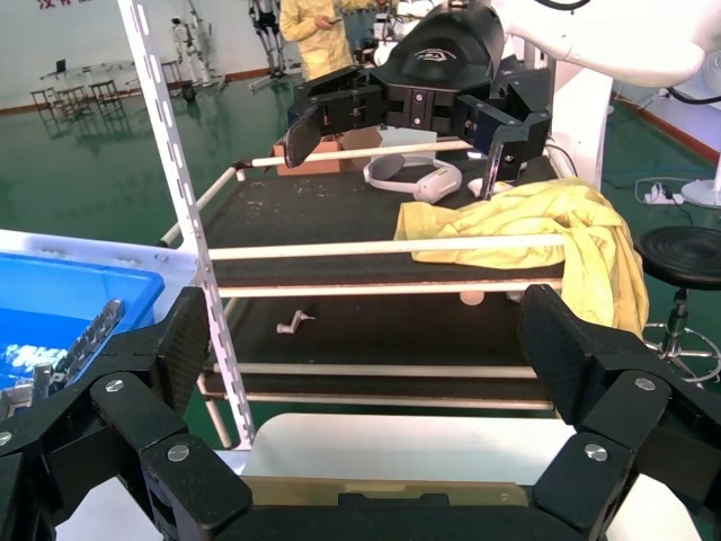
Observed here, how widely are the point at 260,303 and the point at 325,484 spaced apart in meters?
1.166

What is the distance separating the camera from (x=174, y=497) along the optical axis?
2.96 inches

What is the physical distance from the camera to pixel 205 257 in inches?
26.75

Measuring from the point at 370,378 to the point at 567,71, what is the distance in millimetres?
1393

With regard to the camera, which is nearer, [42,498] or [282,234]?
[42,498]

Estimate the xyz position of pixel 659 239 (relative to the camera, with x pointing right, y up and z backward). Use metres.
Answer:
(0.995, 0.103, -1.681)

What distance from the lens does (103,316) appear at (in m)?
0.506

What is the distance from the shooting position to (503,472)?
2.326ft

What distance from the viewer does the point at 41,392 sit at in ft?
1.386

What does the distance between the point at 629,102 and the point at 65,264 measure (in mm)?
5678

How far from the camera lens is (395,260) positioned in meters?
1.221

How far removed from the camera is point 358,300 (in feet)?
5.692

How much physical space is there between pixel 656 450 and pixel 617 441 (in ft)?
0.071

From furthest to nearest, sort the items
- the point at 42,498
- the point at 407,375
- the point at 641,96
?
the point at 641,96 → the point at 407,375 → the point at 42,498

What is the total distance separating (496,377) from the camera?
4.552 feet

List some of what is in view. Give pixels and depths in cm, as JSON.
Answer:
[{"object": "yellow cloth", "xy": [543, 225], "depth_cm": 111.9}]

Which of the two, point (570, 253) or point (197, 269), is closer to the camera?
point (197, 269)

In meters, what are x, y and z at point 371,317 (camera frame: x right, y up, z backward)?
(0.033, -0.157, -1.643)
